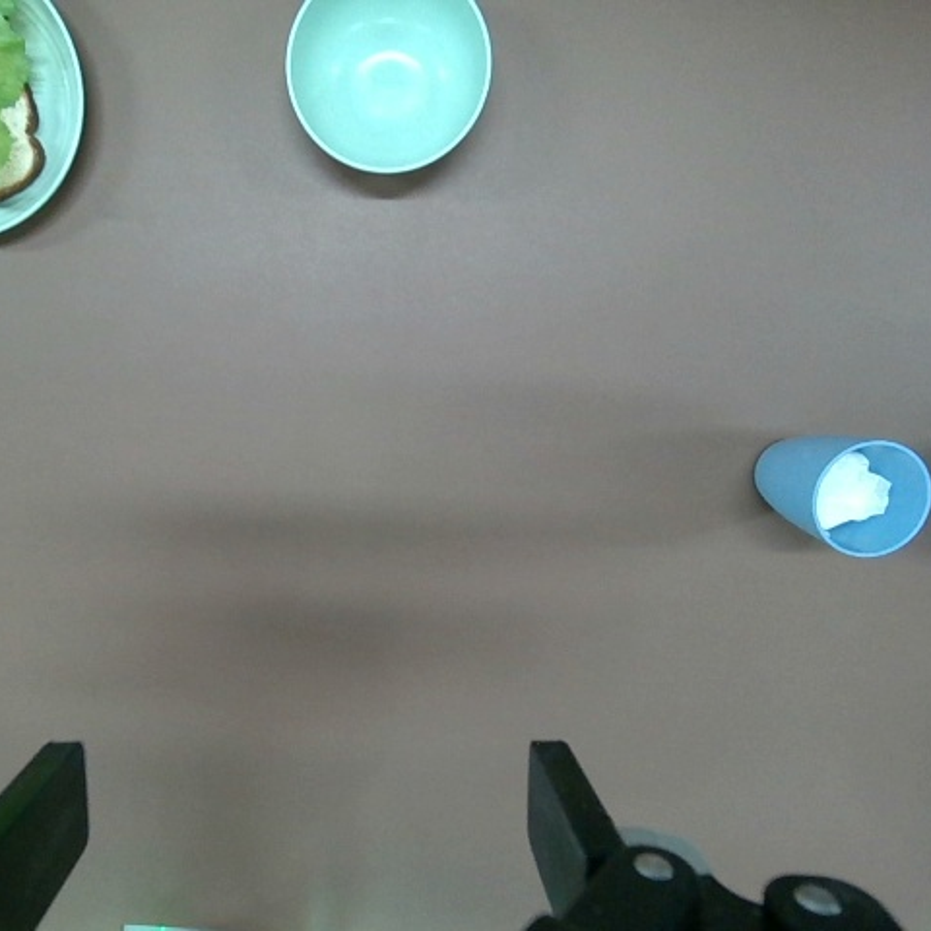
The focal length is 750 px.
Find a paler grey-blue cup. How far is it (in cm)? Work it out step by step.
Pixel: (792, 466)
Edges: (843, 437), (843, 553)
Size in pixels = 553 - 437 = 116 px
True size ≈ 8.1 cm
Distance = focal length * true size / size in pixels = 750 * 8.1 / 116 = 52.4 cm
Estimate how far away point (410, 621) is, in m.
0.61
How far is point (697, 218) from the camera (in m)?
0.56
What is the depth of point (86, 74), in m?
0.54
